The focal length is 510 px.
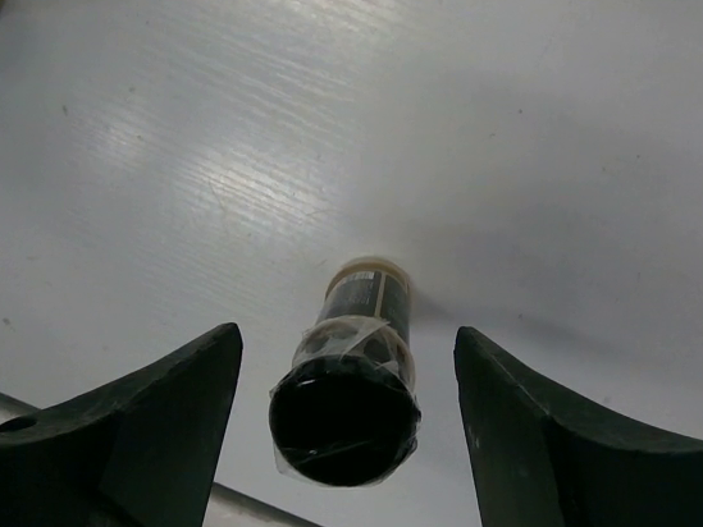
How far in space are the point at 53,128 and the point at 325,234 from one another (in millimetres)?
132

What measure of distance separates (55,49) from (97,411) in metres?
0.196

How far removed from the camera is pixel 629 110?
19.6 cm

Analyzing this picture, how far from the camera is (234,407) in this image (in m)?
0.260

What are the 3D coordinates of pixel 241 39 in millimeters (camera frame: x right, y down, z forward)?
(-45, -91, 207)

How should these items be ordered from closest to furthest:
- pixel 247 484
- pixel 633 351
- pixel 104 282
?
1. pixel 633 351
2. pixel 104 282
3. pixel 247 484

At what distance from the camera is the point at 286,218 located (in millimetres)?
227

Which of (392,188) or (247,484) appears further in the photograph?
(247,484)

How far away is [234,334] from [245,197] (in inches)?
3.75

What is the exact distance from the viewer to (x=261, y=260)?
0.768ft

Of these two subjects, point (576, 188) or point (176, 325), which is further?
point (176, 325)

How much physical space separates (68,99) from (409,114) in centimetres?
14.9

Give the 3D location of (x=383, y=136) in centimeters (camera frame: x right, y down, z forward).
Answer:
(1.3, -5.3, 21.1)

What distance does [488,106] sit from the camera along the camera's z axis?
202mm

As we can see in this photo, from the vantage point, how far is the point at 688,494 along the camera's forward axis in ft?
0.150

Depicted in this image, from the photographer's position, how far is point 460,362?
13.8 centimetres

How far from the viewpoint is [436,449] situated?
0.253m

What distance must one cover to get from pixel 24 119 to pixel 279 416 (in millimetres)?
190

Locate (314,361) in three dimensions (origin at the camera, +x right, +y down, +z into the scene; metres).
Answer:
(-0.010, 0.026, 0.135)

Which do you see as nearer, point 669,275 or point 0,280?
point 669,275

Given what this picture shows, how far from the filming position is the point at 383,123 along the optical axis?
20.9cm

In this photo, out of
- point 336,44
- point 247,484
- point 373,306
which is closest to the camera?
point 373,306

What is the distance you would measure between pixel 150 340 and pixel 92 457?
0.646 ft
